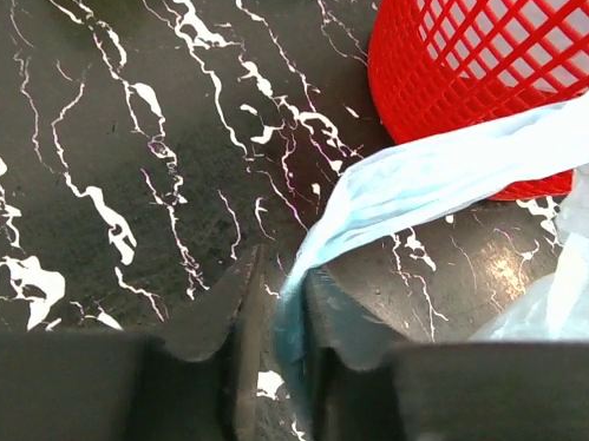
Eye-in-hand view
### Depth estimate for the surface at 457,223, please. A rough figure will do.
about 12 inches

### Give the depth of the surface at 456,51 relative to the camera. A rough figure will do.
about 8 inches

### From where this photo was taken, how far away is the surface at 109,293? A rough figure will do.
about 10 inches

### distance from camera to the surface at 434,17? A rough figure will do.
about 8 inches

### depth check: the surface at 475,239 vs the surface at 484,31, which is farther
the surface at 475,239

